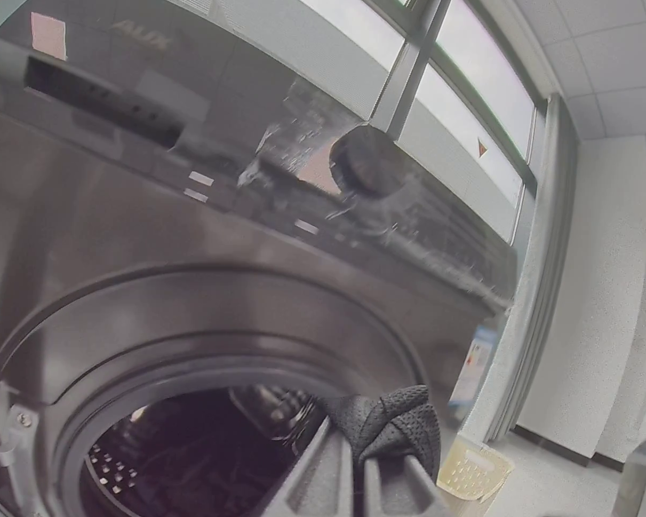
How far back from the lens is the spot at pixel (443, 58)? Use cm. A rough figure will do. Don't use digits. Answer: One hundred nineteen centimetres
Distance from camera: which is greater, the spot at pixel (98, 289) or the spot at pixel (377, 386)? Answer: The spot at pixel (377, 386)
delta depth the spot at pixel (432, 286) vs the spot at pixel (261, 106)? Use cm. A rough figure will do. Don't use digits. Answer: Eight centimetres
